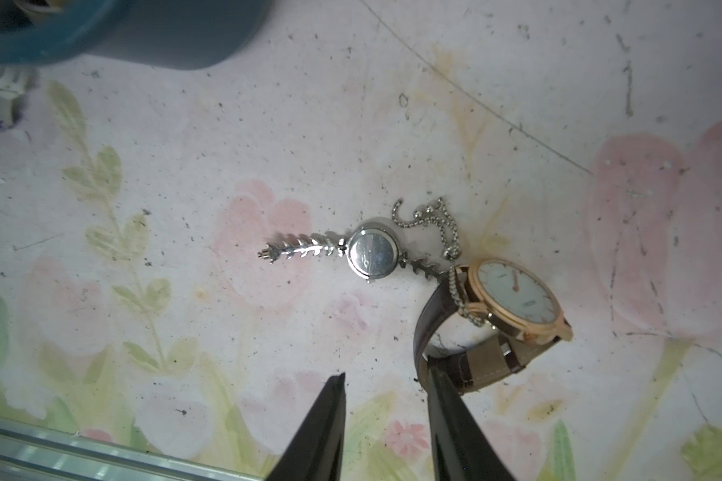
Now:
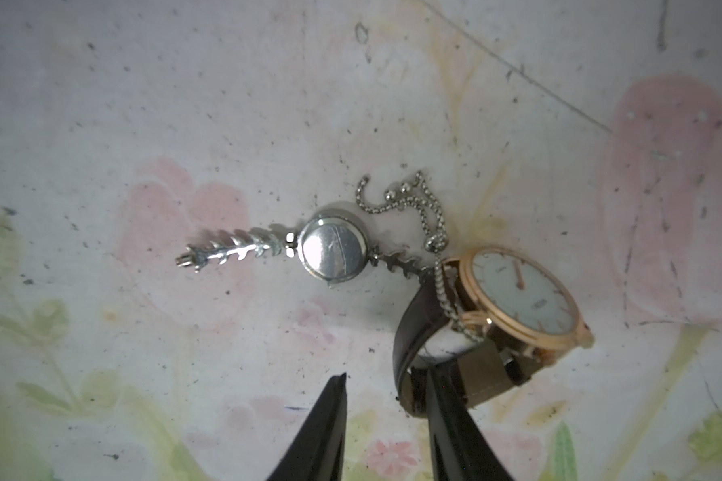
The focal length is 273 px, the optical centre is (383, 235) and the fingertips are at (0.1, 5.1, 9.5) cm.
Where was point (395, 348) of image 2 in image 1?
[415, 337]
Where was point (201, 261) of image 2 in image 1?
[275, 255]
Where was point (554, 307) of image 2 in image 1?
[542, 307]
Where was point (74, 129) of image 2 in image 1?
[200, 158]
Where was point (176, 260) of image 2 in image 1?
[258, 254]
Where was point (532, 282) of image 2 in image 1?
[526, 286]
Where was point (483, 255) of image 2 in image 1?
[489, 264]
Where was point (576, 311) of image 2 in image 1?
[558, 310]
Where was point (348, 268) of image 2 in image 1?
[382, 268]
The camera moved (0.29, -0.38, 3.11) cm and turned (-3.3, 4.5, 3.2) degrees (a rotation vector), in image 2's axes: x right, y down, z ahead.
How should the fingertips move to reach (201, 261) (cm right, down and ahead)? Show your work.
Match in image 1: (275, 255)
Lens distortion: small
Without the rotation = (275, 255) rotated by (3.3, -4.5, -3.2) degrees = (251, 246)
Parallax in x = 251 - 201 = 50 px
Pixels from centre = 251 - 383 = -132 px
Depth = (focal length * move right - pixels from centre * move ahead) / parallax = (273 * 0.29 - (-132) * 3.11) / 50 = (79.17 - (-410.52)) / 50 = 489.69 / 50 = 9.8 cm
Right of the camera = (x - centre x) * depth / focal length = (201 - 383) * 9.8 / 273 = -6.5 cm
Down from the camera = (y - centre y) * depth / focal length = (261 - 235) * 9.8 / 273 = 0.9 cm
Offset = (right, down, depth) - fingertips = (-6.5, 0.9, 9.8) - (0.1, 5.1, 9.5) = (-6.6, -4.2, 0.3) cm
Is that point where the fingertips would close? no
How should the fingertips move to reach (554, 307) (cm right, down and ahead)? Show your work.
Match in image 1: (542, 307)
Lens distortion: small
Without the rotation = (542, 307) rotated by (3.3, -4.5, -3.2) degrees = (516, 280)
Parallax in x = 516 - 554 = -38 px
Pixels from centre = 516 - 383 = 133 px
Depth = (focal length * move right - pixels from centre * move ahead) / parallax = (273 * 0.29 - 133 * 3.11) / (-38) = (79.17 - 413.63) / (-38) = -334.46 / (-38) = 8.8 cm
Right of the camera = (x - centre x) * depth / focal length = (554 - 383) * 8.8 / 273 = 5.5 cm
Down from the camera = (y - centre y) * depth / focal length = (307 - 235) * 8.8 / 273 = 2.3 cm
Offset = (right, down, depth) - fingertips = (5.5, 2.3, 8.8) - (0.1, 5.1, 9.5) = (5.4, -2.8, -0.7) cm
Is that point where the fingertips would close? no
